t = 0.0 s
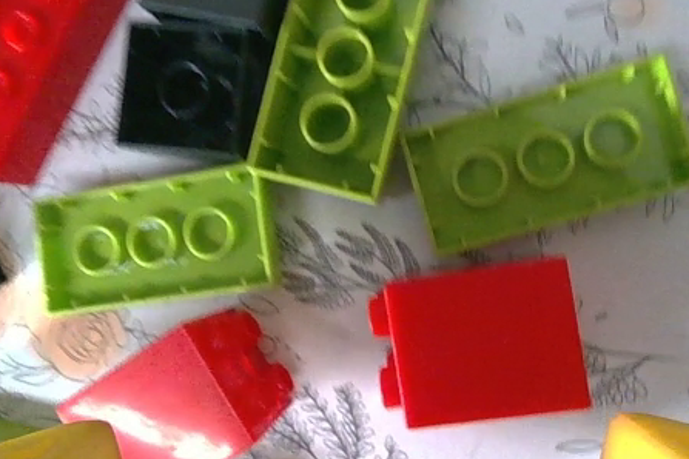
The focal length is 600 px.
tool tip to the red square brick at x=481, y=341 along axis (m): 0.033
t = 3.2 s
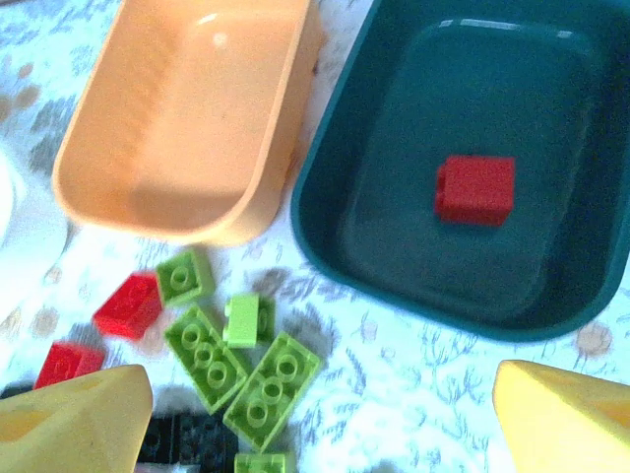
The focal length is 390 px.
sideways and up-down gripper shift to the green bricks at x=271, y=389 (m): 0.029 left, 0.116 down
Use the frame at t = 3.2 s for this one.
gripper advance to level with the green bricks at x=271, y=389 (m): 0.106
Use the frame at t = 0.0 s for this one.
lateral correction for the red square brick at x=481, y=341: right
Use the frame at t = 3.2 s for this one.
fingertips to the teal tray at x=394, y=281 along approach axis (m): 0.147
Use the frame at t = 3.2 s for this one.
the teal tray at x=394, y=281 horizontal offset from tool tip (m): 0.050 right
